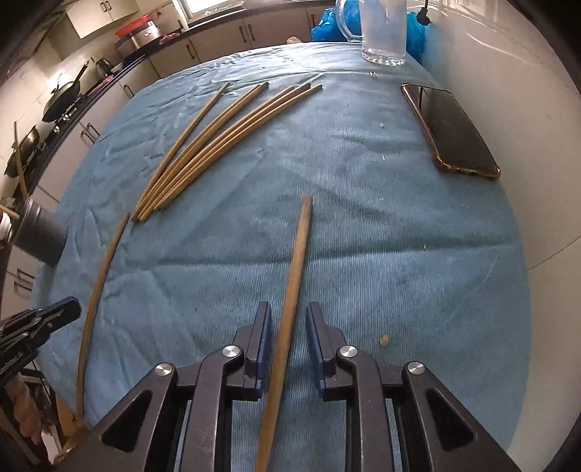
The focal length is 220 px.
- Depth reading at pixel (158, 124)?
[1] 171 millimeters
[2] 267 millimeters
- [2] 267 millimeters
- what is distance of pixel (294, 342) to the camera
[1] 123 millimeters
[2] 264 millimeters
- [1] 123 millimeters
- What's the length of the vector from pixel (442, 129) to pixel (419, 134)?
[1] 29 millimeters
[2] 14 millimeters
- [1] 29 millimeters
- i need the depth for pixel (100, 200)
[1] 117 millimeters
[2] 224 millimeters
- [2] 224 millimeters
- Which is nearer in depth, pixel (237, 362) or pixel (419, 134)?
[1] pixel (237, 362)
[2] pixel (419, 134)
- [1] pixel (237, 362)
